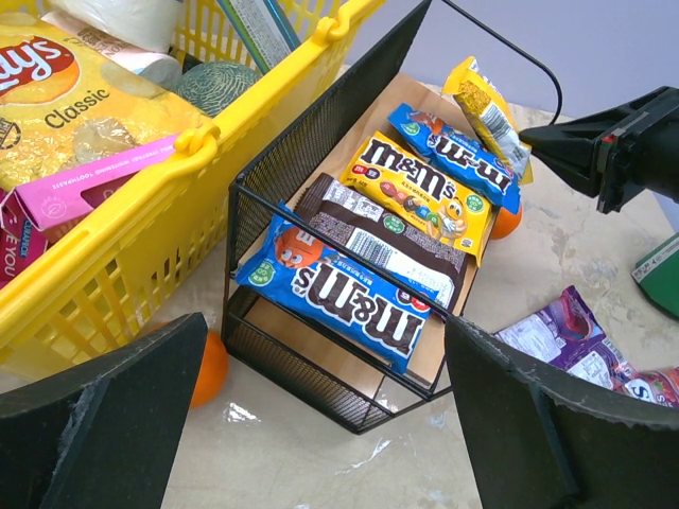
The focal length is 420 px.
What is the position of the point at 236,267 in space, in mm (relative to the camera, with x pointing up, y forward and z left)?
(-6, 268, 71)

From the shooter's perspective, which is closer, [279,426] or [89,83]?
[89,83]

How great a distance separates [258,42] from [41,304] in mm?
354

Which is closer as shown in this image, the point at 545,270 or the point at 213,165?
the point at 213,165

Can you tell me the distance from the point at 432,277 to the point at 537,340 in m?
0.28

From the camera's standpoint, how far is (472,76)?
33.9 cm

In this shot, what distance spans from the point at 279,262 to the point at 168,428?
0.485 feet

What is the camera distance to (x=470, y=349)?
122 millimetres

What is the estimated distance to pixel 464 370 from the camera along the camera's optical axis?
5.01 inches

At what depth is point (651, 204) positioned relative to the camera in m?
0.77

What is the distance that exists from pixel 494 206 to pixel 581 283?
1.090 ft

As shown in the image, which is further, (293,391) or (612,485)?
(293,391)

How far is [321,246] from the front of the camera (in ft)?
0.86

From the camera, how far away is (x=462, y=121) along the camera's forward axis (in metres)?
0.42

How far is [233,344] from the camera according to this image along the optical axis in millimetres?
374

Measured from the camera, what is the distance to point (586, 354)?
0.49 m

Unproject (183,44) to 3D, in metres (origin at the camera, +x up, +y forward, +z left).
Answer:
(0.268, 0.514, 0.205)
